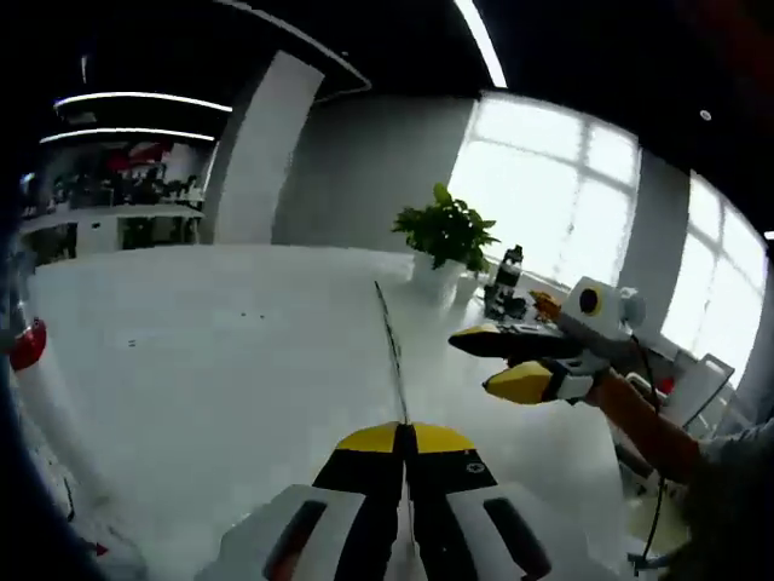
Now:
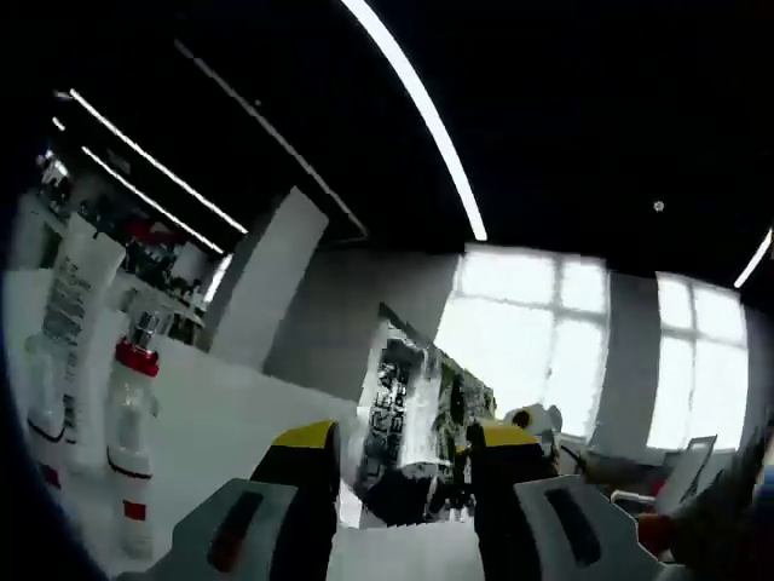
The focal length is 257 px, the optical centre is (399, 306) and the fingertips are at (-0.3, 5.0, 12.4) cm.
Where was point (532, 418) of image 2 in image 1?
[601, 301]
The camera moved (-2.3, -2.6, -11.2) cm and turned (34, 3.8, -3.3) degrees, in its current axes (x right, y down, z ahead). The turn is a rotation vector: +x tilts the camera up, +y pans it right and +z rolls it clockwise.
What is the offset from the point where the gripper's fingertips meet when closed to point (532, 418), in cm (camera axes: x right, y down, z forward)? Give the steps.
In image 1: (601, 301)
Lens distortion: too large to triangulate
Depth ≈ 26.6 cm
Right of the camera ≈ 16.5 cm
Down from the camera ≈ 13.8 cm
Offset = (right, down, depth) - fingertips = (16.5, 13.8, 26.6) - (-0.3, 5.0, 12.4) = (16.8, 8.8, 14.2) cm
Between the fingers? no
